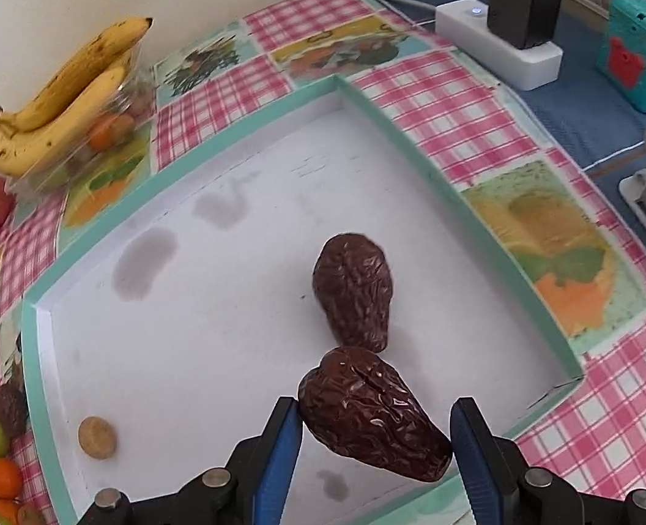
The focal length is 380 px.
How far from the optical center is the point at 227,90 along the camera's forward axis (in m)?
0.310

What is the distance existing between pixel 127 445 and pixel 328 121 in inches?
9.67

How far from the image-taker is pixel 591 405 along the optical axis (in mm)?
137

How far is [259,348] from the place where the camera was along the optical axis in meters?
0.190

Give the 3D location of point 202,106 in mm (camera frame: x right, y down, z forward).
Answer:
(-111, -142, 307)

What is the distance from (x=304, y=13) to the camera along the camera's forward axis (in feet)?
1.179

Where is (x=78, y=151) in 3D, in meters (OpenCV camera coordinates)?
(-0.242, -0.115, 0.302)

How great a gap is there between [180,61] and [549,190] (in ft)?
1.344

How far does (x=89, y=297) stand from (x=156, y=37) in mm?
334

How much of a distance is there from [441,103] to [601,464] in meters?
0.241

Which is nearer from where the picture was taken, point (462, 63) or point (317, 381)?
point (317, 381)

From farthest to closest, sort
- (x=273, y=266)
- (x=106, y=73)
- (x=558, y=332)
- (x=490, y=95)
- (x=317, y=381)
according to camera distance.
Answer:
(x=106, y=73) > (x=490, y=95) > (x=273, y=266) > (x=558, y=332) > (x=317, y=381)

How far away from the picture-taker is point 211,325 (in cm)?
20.3

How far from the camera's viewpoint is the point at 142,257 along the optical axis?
9.48 inches

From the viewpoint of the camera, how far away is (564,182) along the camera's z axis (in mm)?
194

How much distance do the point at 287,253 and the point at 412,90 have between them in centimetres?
14.9

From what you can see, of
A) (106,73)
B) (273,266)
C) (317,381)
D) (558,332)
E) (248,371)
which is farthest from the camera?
(106,73)

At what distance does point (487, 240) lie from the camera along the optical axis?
0.532 feet

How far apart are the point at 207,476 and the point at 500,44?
313mm

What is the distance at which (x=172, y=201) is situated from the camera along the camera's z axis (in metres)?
0.249

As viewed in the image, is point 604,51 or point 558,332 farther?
point 604,51

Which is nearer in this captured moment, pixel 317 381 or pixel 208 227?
pixel 317 381

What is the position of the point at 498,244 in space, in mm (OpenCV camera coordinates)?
(77, -10, 154)
